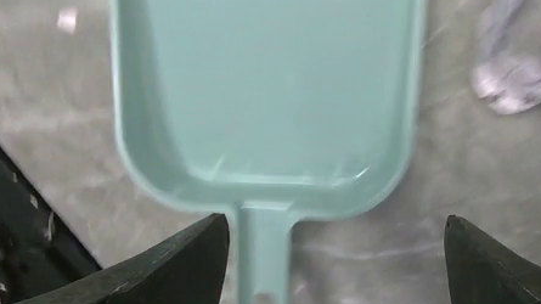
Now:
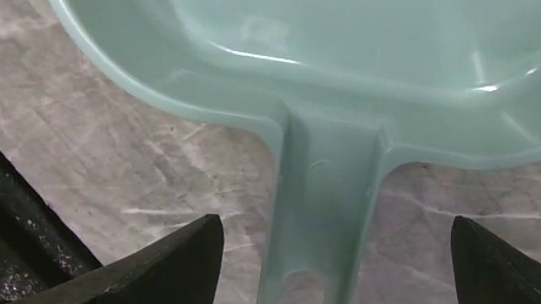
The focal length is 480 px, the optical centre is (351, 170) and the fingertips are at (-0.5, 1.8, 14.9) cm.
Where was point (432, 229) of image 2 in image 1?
[346, 267]
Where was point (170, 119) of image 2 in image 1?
[182, 218]
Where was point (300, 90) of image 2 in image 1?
[247, 192]
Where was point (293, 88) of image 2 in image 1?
[243, 193]
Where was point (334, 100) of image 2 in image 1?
[264, 196]
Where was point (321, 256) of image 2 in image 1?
[269, 282]
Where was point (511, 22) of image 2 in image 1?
[351, 144]
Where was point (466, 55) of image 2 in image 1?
[333, 164]
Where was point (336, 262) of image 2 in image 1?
[277, 285]
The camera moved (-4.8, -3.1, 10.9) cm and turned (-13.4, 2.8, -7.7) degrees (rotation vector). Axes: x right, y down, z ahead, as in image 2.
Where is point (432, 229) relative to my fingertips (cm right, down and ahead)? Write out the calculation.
Match in image 1: (346, 267)
Lens distortion: small
With the camera's turn undone = (346, 267) rotated by (13.4, -2.8, 7.7) degrees = (318, 151)
Parallax in x = 318 − 432 = -114 px
Pixels from centre = 318 − 351 = -33 px
Depth = (focal length × move right − pixels from centre × move ahead) ÷ parallax = (480 × (-4.8) − (-33) × 10.9) ÷ (-114) = (-2304 − (-359.7)) ÷ (-114) = -1944.3 ÷ (-114) = 17.1 cm
Right of the camera = (x − centre x) × depth ÷ focal length = (432 − 351) × 17.1 ÷ 480 = 2.9 cm
Down from the camera = (y − centre y) × depth ÷ focal length = (229 − 170) × 17.1 ÷ 480 = 2.1 cm
From the fingertips = (right, down, depth) − fingertips = (2.9, 2.1, 17.1) − (-0.5, 1.8, 14.9) = (3.4, 0.3, 2.2) cm
Would the fingertips close on that exact spot? maybe
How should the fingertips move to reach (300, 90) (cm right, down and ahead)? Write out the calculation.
Match in image 1: (247, 192)
Lens distortion: small
With the camera's turn undone = (247, 192) rotated by (13.4, -2.8, 7.7) degrees = (225, 62)
Parallax in x = 225 − 300 = -75 px
Pixels from centre = 225 − 351 = -126 px
Depth = (focal length × move right − pixels from centre × move ahead) ÷ parallax = (480 × (-4.8) − (-126) × 10.9) ÷ (-75) = (-2304 − (-1373.4)) ÷ (-75) = -930.6 ÷ (-75) = 12.4 cm
Right of the camera = (x − centre x) × depth ÷ focal length = (300 − 351) × 12.4 ÷ 480 = -1.3 cm
Down from the camera = (y − centre y) × depth ÷ focal length = (90 − 170) × 12.4 ÷ 480 = -2.1 cm
From the fingertips = (right, down, depth) − fingertips = (-1.3, -2.1, 12.4) − (-0.5, 1.8, 14.9) = (-0.8, -3.9, -2.5) cm
Would the fingertips close on that exact spot? no
